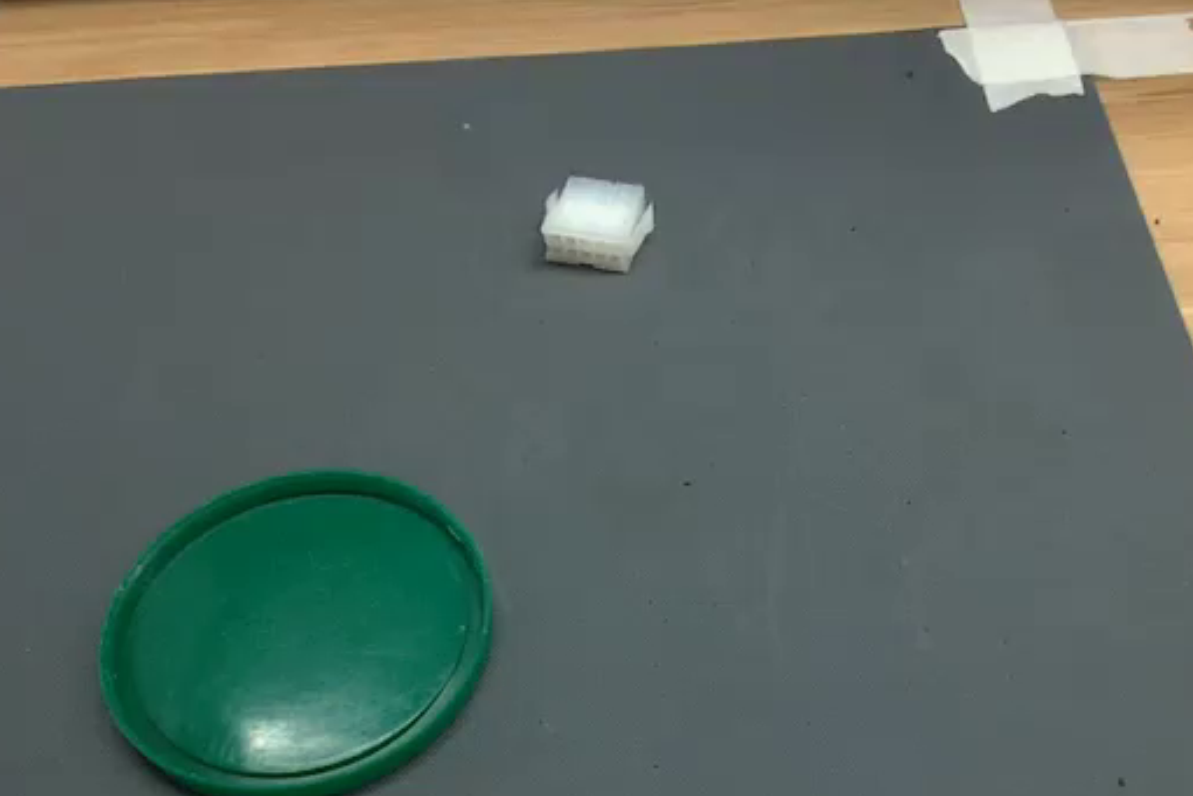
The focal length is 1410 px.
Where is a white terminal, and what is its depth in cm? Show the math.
Position in the image: (596, 225)
Edges: (546, 216), (650, 231)
Apparent size = sqrt((650 - 546)**2 + (231 - 216)**2) = 105 px
Actual size ~ 3.0 cm
Depth = focal length * actual size / apparent size = 1410 * 3.0 / 105 = 40.3 cm
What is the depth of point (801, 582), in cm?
33.4
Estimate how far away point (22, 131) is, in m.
0.466
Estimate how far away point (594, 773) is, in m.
0.306
